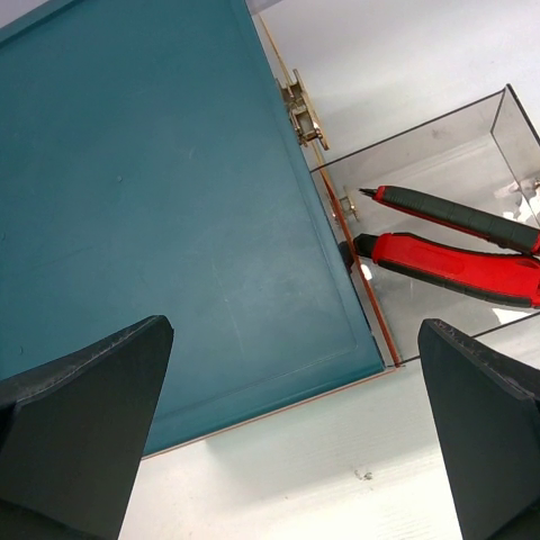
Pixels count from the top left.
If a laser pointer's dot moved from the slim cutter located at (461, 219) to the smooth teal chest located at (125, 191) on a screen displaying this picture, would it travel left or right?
left
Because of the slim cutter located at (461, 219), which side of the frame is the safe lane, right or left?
left
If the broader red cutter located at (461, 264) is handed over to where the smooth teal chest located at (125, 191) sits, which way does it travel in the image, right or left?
left
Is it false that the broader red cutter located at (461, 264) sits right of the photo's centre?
no
